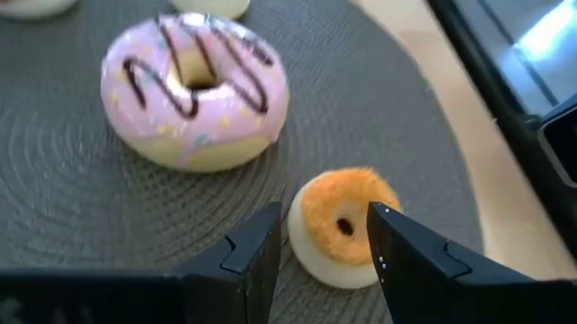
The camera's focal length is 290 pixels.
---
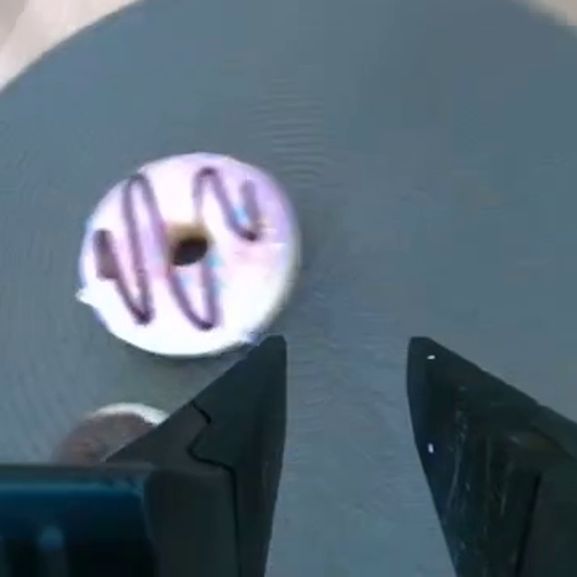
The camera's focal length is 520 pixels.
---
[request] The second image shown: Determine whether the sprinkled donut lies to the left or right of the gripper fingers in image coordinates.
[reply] left
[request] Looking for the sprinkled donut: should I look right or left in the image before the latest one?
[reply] left
